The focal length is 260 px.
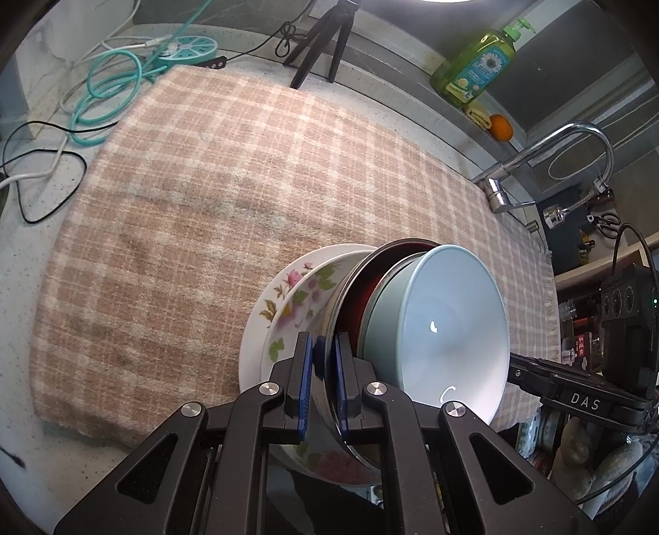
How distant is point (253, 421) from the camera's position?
0.200 feet

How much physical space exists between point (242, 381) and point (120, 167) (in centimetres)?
22.3

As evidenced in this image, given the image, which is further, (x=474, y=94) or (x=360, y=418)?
(x=474, y=94)

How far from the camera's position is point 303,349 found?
105mm

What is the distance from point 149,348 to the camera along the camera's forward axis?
149 millimetres

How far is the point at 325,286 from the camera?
17.3 centimetres

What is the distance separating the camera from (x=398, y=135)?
1.135ft

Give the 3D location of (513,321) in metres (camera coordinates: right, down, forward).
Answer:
(0.327, 0.094, 0.357)

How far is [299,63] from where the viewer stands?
0.363 m

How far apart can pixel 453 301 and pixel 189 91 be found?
35.2cm

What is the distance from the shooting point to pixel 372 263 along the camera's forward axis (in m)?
0.127

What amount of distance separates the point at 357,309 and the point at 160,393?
6.30 inches

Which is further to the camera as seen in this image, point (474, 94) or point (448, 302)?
point (474, 94)

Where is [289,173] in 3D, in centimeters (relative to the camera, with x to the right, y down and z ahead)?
(-4.0, -9.6, 24.3)

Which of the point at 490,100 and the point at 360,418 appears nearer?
the point at 360,418

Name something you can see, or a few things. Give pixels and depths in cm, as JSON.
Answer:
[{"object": "metal bowl", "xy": [334, 325], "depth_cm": 10.6}]

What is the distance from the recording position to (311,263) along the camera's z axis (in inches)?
7.70

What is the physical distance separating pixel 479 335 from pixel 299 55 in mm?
506
